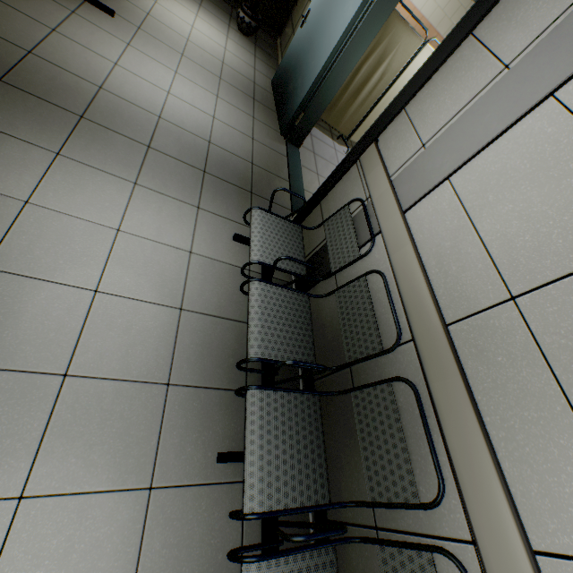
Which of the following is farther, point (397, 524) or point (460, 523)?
point (397, 524)

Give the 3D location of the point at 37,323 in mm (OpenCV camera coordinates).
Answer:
(-1298, 193, 1491)

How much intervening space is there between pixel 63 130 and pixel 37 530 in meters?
2.46

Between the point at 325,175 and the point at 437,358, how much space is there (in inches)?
133

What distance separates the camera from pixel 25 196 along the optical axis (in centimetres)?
177

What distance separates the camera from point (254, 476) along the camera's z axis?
1.27 meters

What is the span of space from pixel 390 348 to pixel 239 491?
116 centimetres

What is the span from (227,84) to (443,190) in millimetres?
3575

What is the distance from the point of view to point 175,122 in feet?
9.47

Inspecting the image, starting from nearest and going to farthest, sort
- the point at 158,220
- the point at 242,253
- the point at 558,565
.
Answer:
the point at 558,565, the point at 158,220, the point at 242,253

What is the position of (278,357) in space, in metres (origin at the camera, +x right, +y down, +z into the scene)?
(-0.04, 0.40, 1.63)

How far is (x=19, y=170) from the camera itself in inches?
71.8

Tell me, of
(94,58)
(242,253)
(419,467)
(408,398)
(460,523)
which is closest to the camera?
(460,523)

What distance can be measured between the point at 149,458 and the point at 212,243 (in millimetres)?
1540

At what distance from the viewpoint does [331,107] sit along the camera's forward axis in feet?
14.8

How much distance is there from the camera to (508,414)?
1.09 m

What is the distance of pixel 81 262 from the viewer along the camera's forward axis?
1.76 meters

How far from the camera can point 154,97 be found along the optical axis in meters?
2.90

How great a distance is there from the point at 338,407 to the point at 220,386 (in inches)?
30.5

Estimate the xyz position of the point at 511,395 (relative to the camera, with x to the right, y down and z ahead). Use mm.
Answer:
(861, 416, 1096)

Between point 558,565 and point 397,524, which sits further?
point 397,524

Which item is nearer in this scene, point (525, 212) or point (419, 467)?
point (525, 212)

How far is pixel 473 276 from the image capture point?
133cm
